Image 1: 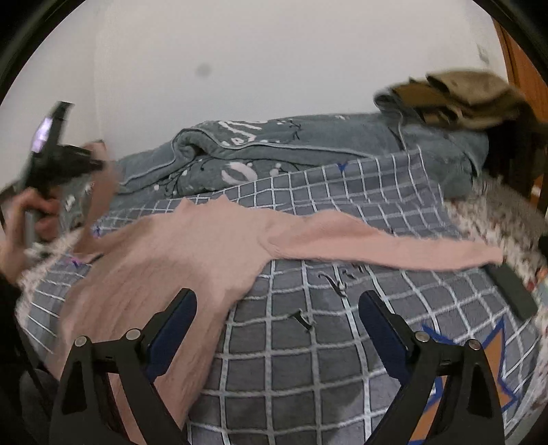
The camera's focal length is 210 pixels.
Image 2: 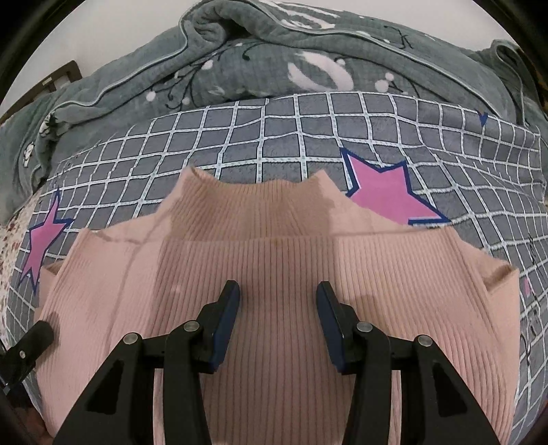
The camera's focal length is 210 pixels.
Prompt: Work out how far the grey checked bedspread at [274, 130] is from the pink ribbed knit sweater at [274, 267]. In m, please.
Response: about 0.163 metres

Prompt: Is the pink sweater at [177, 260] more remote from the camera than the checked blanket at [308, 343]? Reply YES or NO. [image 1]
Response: YES

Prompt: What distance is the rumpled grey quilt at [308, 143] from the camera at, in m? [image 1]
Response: about 0.512 metres

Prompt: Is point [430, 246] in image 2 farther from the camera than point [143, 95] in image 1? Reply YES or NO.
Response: NO

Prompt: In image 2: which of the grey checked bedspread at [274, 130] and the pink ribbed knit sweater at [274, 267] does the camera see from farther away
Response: the grey checked bedspread

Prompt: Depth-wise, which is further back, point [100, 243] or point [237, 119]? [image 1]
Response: point [237, 119]

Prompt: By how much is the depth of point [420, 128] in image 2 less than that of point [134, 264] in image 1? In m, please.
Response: 0.093 metres

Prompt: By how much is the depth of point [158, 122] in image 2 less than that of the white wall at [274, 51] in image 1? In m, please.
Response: 0.399 metres

